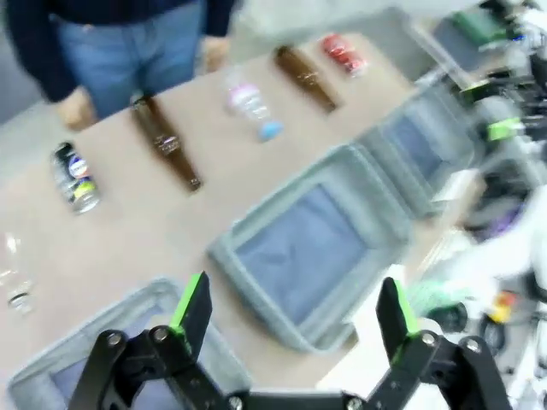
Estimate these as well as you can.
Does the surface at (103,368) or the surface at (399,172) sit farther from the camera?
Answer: The surface at (399,172)
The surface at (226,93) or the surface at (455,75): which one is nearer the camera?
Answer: The surface at (226,93)
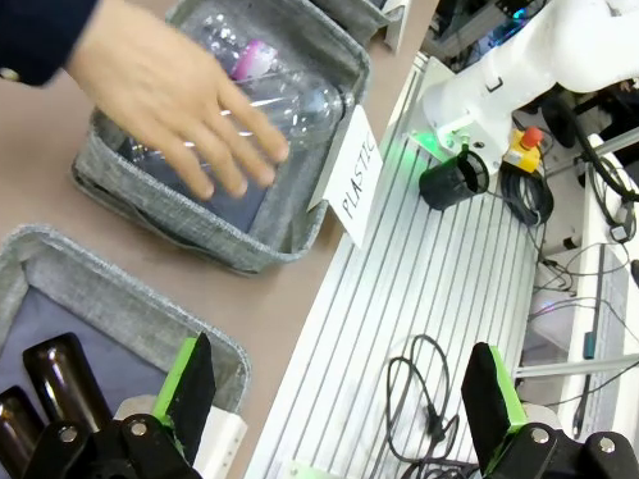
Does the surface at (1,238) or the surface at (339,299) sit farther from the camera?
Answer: The surface at (339,299)
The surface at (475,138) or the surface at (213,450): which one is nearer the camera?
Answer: The surface at (213,450)
